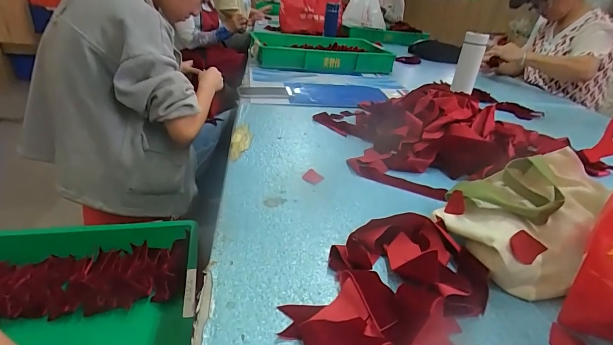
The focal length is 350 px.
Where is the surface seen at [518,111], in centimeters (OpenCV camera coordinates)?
(65.1, -18.6, 107.6)

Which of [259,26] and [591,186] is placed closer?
[591,186]

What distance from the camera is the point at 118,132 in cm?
78.6

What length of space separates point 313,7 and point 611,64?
1433 millimetres

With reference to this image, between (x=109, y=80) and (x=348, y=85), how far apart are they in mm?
769

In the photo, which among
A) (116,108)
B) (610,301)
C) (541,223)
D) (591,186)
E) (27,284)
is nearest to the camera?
(610,301)

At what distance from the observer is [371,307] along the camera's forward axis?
14.10 inches

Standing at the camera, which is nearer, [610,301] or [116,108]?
[610,301]

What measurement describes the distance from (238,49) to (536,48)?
1541 millimetres

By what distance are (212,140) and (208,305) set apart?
2.384 ft

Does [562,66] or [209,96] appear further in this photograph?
[562,66]

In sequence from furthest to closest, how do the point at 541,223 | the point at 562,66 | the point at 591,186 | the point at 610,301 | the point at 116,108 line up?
1. the point at 562,66
2. the point at 116,108
3. the point at 591,186
4. the point at 541,223
5. the point at 610,301

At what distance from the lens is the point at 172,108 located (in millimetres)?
764

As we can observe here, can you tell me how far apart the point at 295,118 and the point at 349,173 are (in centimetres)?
29.1

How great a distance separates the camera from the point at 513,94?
1.454 metres

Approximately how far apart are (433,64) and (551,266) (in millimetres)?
1516

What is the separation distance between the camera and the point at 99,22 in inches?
27.04

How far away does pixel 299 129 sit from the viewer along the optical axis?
0.802m

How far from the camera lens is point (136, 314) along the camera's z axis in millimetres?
620

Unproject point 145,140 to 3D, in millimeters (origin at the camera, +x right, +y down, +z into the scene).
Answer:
(-380, -76, 829)

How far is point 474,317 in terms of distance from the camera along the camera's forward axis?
1.236ft

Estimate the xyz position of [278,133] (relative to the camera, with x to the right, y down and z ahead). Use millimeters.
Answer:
(-62, -87, 780)

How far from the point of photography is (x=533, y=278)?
0.403 metres
